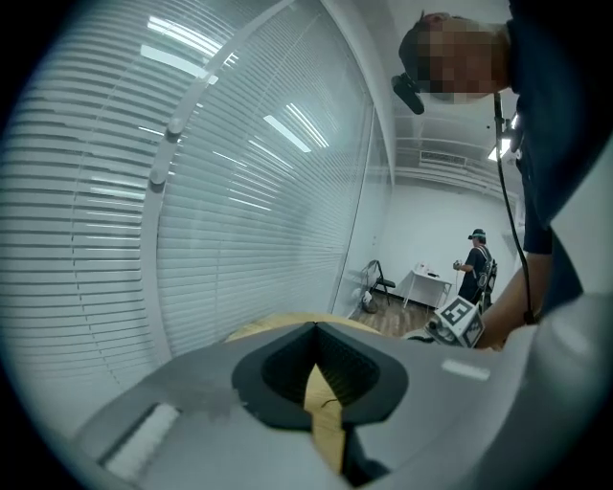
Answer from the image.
Are the camera and pixel column 404, row 248 less than 4 feet apart?
no
How much distance separates the camera from pixel column 420, row 293? Tell me briefly.
Roughly 8.9 feet.
how far between pixel column 433, row 303 and pixel column 355, row 256
Tell me briefly.
Close to 9.2 feet.
How far back from the lens is pixel column 374, row 147? Answer in a sentence.
Its depth is about 4.0 feet.
Let me know the depth of pixel column 355, row 256. Answer in a sentence.
I'd say 4.7 feet.
Is pixel column 433, row 303 at a shallower depth than pixel column 220, row 176?
no
